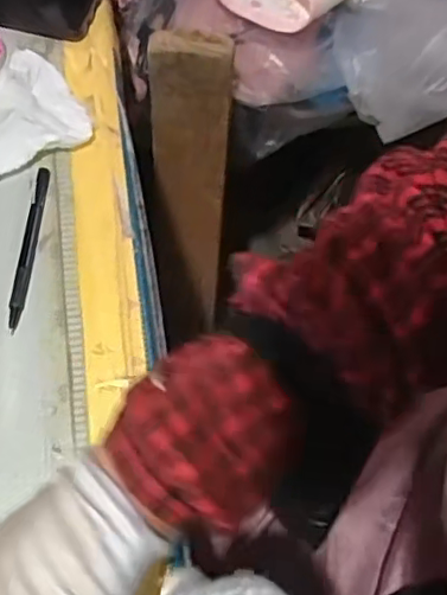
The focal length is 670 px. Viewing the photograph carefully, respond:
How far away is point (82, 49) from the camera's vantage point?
21.10 inches

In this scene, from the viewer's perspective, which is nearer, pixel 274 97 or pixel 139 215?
pixel 139 215

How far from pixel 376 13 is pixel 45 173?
14.19 inches

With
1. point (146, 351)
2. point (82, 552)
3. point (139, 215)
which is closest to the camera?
point (82, 552)

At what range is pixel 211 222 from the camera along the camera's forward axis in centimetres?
76.2

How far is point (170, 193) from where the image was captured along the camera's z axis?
2.427ft

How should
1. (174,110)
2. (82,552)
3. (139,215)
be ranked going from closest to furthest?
1. (82,552)
2. (139,215)
3. (174,110)

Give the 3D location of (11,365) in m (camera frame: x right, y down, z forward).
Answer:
(-0.139, 0.043, 0.441)

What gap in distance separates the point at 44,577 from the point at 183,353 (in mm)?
105

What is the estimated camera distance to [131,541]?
276mm

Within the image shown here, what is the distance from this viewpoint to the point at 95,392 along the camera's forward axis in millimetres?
441

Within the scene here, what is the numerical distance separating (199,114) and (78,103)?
154 mm

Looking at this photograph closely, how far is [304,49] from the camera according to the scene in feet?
2.05

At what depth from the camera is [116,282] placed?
0.47 meters

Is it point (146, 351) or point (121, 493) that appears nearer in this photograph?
point (121, 493)

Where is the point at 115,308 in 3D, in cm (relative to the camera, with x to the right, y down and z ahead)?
(-7.5, 0.6, 46.2)

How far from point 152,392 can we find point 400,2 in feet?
1.68

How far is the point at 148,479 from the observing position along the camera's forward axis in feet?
0.92

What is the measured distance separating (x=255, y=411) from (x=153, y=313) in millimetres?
194

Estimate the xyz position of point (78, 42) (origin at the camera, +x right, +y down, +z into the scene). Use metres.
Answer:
(-0.122, -0.215, 0.538)

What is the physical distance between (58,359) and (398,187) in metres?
0.24

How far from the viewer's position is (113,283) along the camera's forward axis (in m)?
0.47
